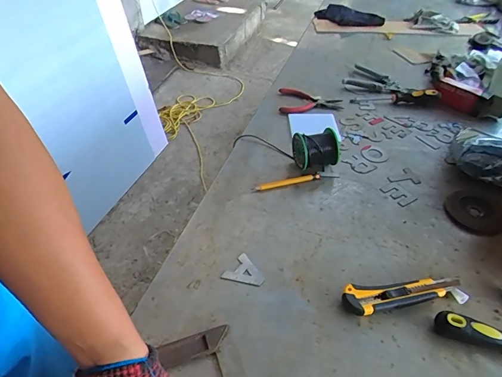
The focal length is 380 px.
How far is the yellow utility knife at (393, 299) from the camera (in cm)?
51.8
